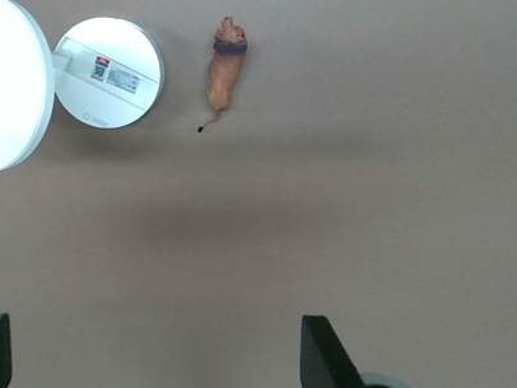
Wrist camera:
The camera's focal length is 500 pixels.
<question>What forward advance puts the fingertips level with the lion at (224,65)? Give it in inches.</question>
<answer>About 13.1 inches</answer>
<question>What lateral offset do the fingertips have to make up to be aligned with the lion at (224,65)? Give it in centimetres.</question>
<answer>4.5 centimetres to the right</answer>
